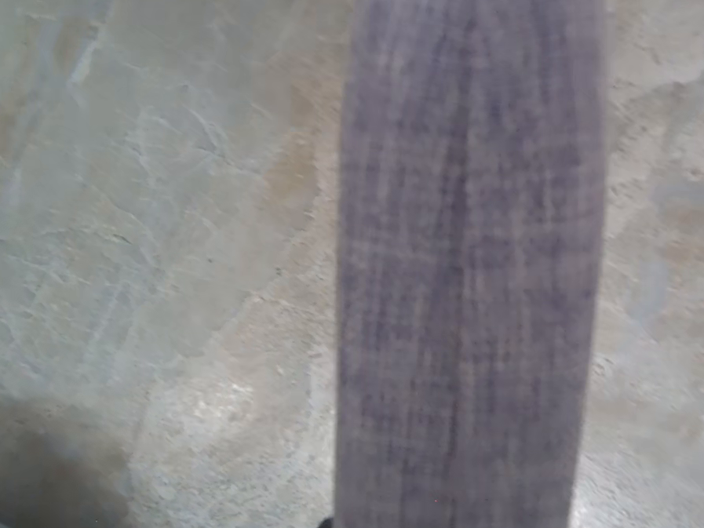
### Need depth of point (133, 206) from the camera.
16.0 centimeters

### how far is point (115, 365) from point (319, 89) in real life
9.9 centimeters

### Point (673, 34) is it farther from camera than point (115, 365)? (yes/no)
no

### From this vantage point, how far off is point (319, 89)?
14.5 centimeters

### How far does point (694, 198) lie from the point of view of this shot?
14.1 centimeters

### How far away from the viewer does point (31, 347) sit?
17.6 centimeters

### Depth of point (265, 327) from the viewer?
16.8 centimeters

